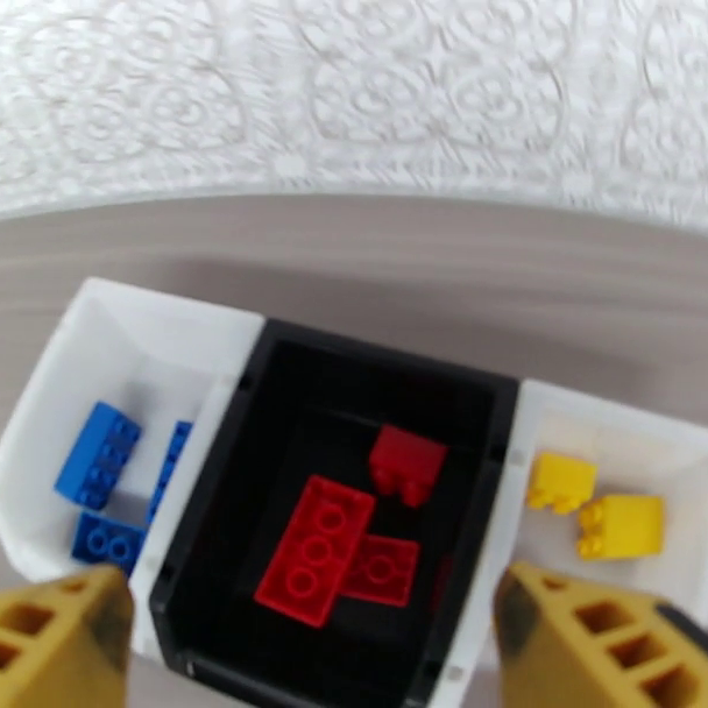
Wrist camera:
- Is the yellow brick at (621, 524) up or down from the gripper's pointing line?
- In the end effector's frame, the vertical direction toward the yellow brick at (621, 524) is down.
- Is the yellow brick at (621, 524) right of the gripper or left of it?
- Right for the yellow brick at (621, 524).
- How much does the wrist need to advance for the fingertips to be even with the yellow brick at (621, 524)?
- Roughly 7.9 centimeters ahead of the tips.
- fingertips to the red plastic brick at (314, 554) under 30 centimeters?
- yes
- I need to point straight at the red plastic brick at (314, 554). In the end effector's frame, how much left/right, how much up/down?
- It's 0.3 centimeters to the left and 9.0 centimeters down in the gripper's frame.
